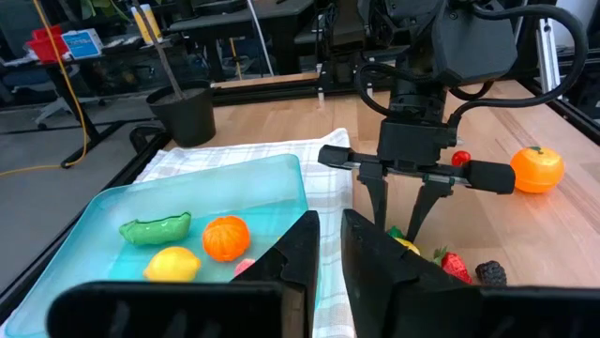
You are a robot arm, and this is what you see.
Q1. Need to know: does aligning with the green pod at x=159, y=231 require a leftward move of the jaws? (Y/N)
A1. Y

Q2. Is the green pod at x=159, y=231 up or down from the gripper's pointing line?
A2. down

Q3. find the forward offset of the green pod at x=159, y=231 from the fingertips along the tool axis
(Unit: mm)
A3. around 218 mm

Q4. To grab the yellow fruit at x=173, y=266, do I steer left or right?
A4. left

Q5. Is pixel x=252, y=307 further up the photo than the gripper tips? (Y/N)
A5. N

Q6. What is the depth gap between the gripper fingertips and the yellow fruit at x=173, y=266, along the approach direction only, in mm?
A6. around 153 mm

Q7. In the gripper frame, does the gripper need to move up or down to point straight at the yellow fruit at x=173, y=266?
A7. down

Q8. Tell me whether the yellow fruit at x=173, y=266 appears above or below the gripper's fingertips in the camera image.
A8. below

